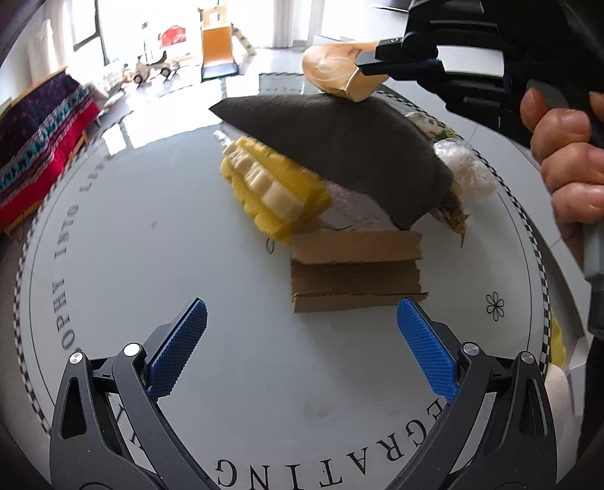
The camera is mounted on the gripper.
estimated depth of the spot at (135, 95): 61.3 inches.
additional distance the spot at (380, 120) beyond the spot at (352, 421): 1.9 inches.
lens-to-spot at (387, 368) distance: 5.3 inches.
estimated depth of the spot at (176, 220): 7.5 inches.
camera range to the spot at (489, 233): 8.4 inches.
